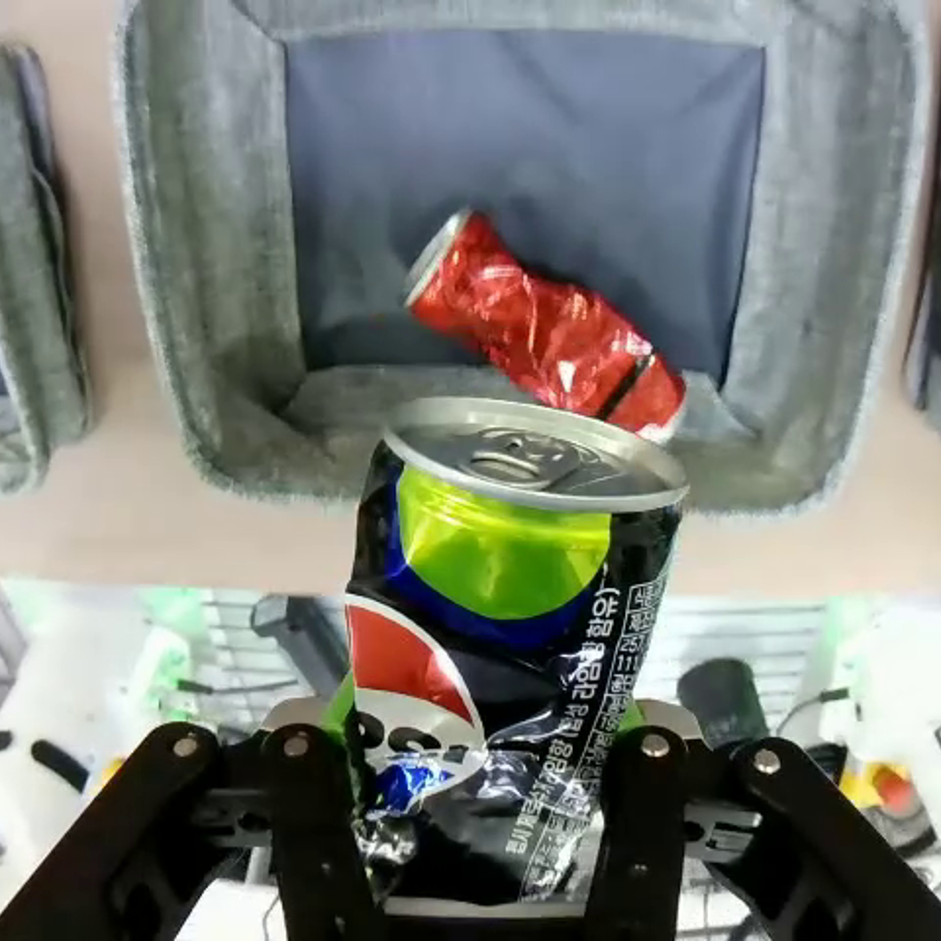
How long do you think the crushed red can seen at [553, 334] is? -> Judging from the image, the crushed red can seen at [553, 334] is about 137 mm long.
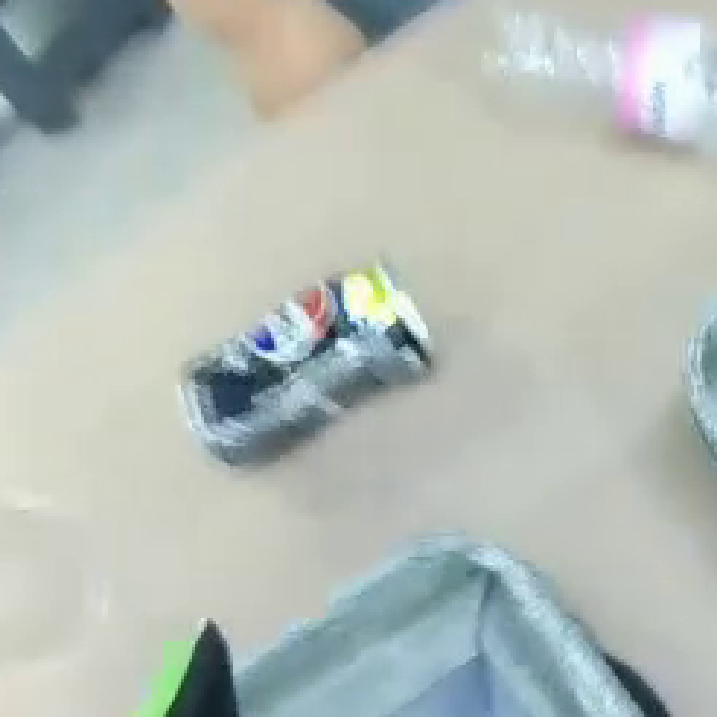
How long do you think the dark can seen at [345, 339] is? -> Judging from the image, the dark can seen at [345, 339] is about 119 mm long.
